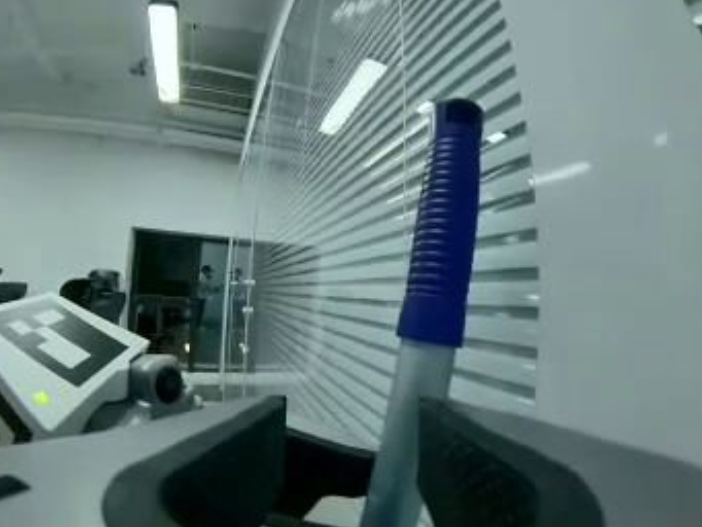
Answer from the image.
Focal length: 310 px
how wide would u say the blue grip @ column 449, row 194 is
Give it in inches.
About 1.1 inches.
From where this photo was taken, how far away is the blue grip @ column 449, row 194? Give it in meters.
About 0.141 meters.
